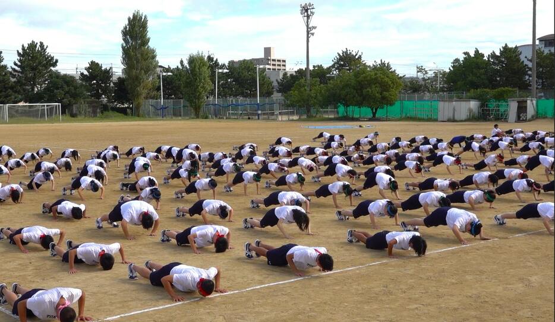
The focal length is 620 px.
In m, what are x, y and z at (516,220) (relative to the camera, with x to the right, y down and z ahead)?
(5.93, 1.47, 15.30)

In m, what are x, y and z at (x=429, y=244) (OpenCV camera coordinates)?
(3.21, 1.75, 13.00)

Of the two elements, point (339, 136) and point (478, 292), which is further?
point (339, 136)

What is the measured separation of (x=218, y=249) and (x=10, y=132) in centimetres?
4628

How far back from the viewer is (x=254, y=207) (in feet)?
57.5

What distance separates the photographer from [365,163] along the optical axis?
25.1 meters

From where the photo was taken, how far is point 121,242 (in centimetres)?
1341

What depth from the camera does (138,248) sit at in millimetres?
12922

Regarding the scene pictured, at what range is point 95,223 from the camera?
15430 millimetres

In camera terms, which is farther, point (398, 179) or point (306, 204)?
point (398, 179)

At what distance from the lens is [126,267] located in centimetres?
1138

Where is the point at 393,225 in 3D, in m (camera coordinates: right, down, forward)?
(2.82, 1.56, 14.96)

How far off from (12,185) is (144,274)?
342 inches

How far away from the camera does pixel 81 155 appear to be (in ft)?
109

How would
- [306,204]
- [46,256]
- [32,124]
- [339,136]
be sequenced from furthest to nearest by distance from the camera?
1. [32,124]
2. [339,136]
3. [306,204]
4. [46,256]

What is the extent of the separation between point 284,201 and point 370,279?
5.05 metres

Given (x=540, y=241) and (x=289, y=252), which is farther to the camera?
(x=540, y=241)

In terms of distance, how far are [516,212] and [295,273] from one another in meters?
6.85

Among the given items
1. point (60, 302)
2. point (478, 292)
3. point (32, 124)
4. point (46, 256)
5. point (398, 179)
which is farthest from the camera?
point (32, 124)

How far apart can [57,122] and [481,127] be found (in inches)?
1899

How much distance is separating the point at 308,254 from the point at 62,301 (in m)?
4.10

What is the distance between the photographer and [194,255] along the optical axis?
12188 millimetres

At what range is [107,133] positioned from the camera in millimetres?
51625
